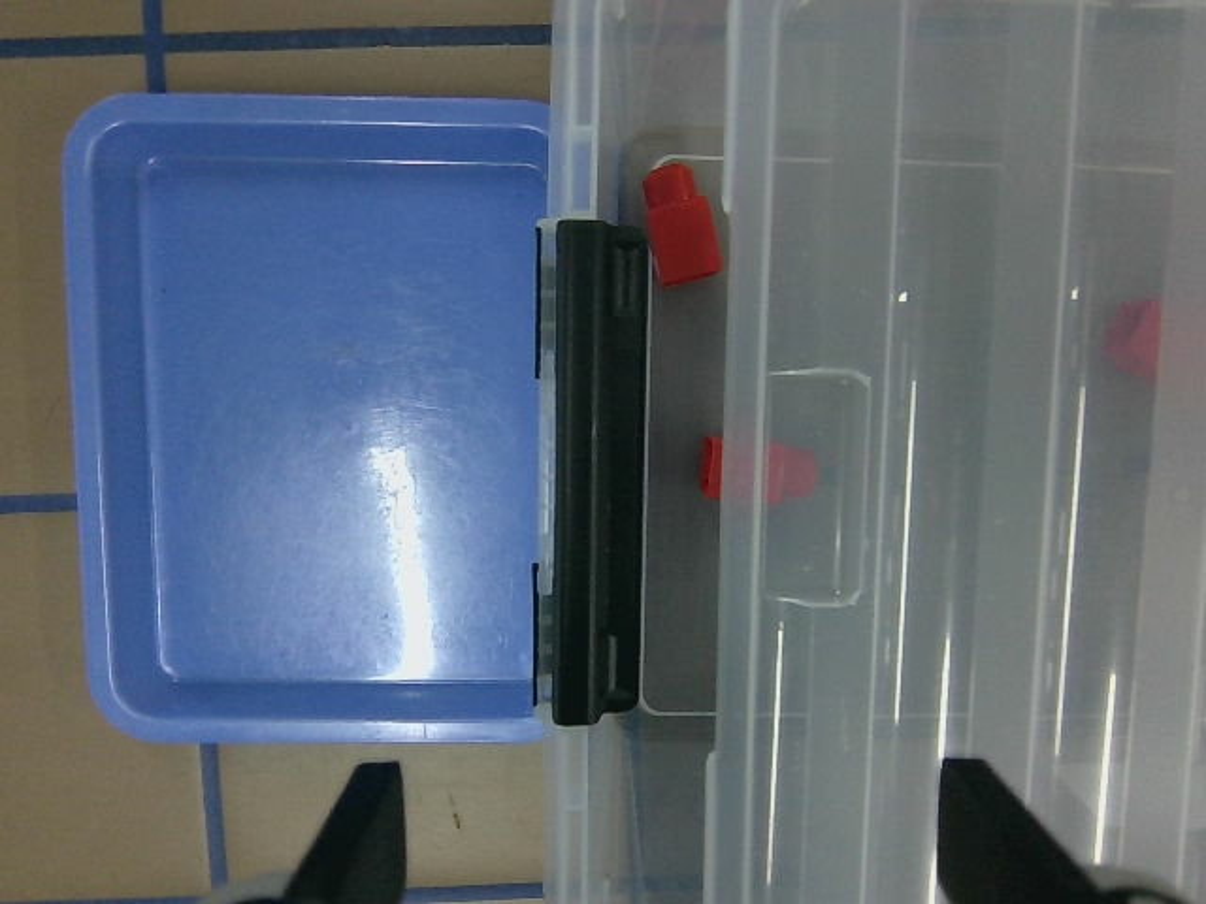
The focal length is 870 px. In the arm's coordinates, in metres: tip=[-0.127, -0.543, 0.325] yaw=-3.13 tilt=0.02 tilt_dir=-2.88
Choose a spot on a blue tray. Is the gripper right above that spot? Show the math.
Blue tray: at (298, 272)
Going straight down, the gripper lands at: (632, 570)
Error right in the picture ≈ -0.169 m
Error up in the picture ≈ 0.126 m
Picture right, in the arm's axes = (cos(yaw), sin(yaw)) = (cos(-3.13), sin(-3.13)) = (-1.000, -0.012)
Picture up, in the arm's axes = (-sin(yaw), cos(yaw)) = (0.012, -1.000)
Move = error right × picture right + error up × picture up = -0.169 × (-1.000, -0.012) + 0.126 × (0.012, -1.000) = (0.171, -0.124) m
Target = tip + move = (-0.127, -0.543) + (0.171, -0.124) = (0.044, -0.667) m
Length of the move = √(0.171² + (-0.124)²) = 0.211 m
Lined up (within 0.02 m)? 0.211 ≥ 0.02, so no
